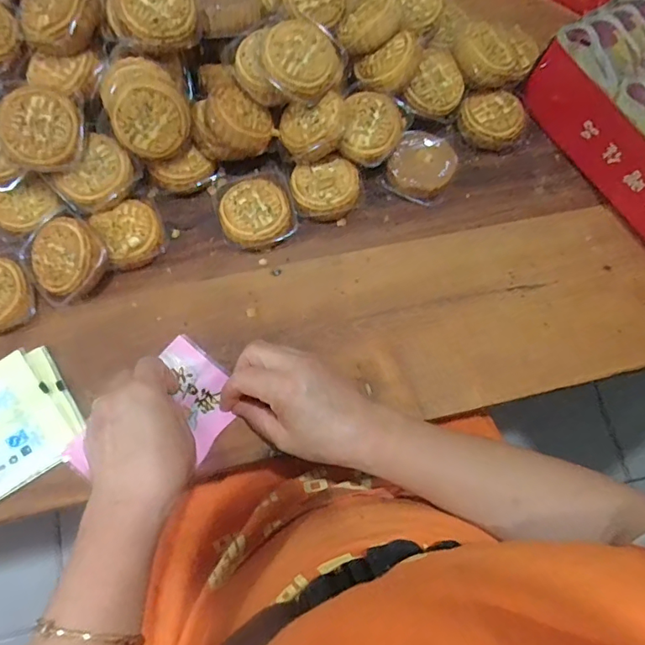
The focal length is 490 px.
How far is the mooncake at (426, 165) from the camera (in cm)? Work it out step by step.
Edges: (386, 165), (458, 165)
Real span ≈ 7.4 cm
Apparent span = 458 - 386 = 72 px
Distance from the camera = focal length * real span / apparent span = 490 * 7.4 / 72 = 50.4 cm
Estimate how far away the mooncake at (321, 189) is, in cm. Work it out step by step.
Edges: (289, 185), (361, 185)
Real span ≈ 7.2 cm
Apparent span = 361 - 289 = 72 px
Distance from the camera = focal length * real span / apparent span = 490 * 7.2 / 72 = 49.0 cm
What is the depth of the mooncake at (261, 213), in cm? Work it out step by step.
Edges: (217, 213), (294, 213)
Real span ≈ 7.5 cm
Apparent span = 294 - 217 = 77 px
Distance from the camera = focal length * real span / apparent span = 490 * 7.5 / 77 = 47.7 cm
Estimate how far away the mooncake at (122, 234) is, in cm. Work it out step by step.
Edges: (116, 205), (146, 265)
Real span ≈ 6.4 cm
Apparent span = sqrt((146 - 116)^2 + (265 - 205)^2) = 67 px
Distance from the camera = focal length * real span / apparent span = 490 * 6.4 / 67 = 46.8 cm
